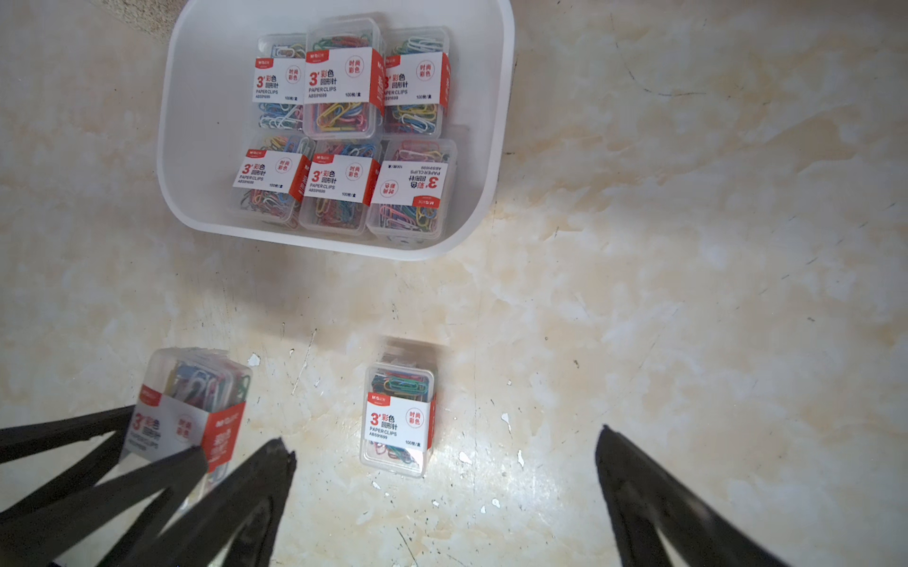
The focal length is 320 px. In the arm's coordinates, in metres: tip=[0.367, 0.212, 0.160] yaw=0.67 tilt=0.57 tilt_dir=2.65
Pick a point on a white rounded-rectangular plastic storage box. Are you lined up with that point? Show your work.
White rounded-rectangular plastic storage box: pixel (203, 134)
Spot straight below the gripper: (496, 362)
Offset right in the image: about -0.230 m
Offset up in the image: about 0.166 m
Image right, in the arm's axes = (cos(yaw), sin(yaw)) = (cos(0.67), sin(0.67)) = (0.784, 0.621)
Image up, in the arm's axes = (-sin(yaw), cos(yaw)) = (-0.621, 0.784)
Move = offset right * image right + offset up * image up = -0.230 * (0.784, 0.621) + 0.166 * (-0.621, 0.784) = (-0.283, -0.013) m
New position = tip + move = (0.367, 0.212) + (-0.283, -0.013) = (0.084, 0.199) m
Length of the move = sqrt((-0.283)^2 + (-0.013)^2) = 0.283 m
Lined up (within 0.02 m)? 0.283 >= 0.02, so no
